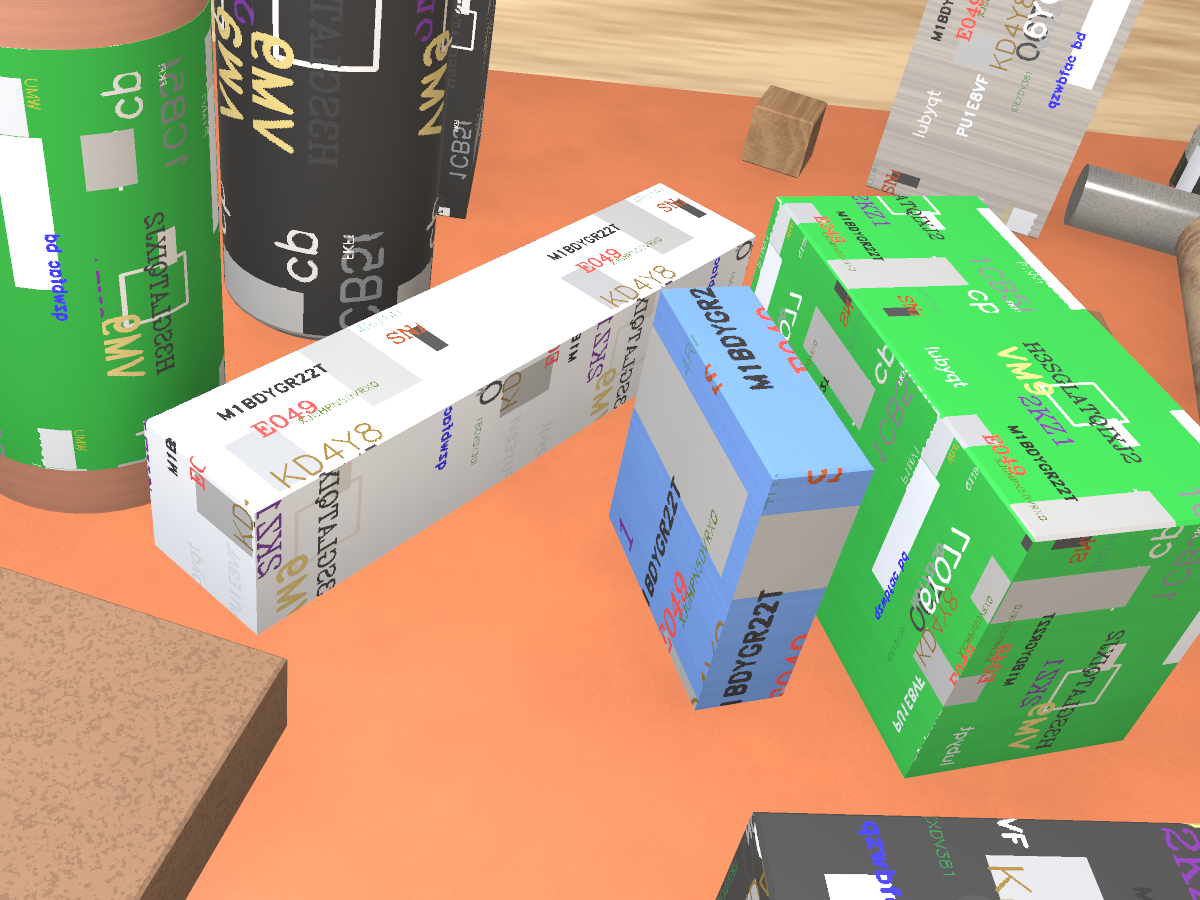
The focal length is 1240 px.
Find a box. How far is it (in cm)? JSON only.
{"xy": [732, 493], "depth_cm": 27.2}
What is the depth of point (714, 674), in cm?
29.4
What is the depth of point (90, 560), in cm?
30.8
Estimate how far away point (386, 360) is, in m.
0.319
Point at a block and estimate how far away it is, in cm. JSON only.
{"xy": [783, 131], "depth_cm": 51.9}
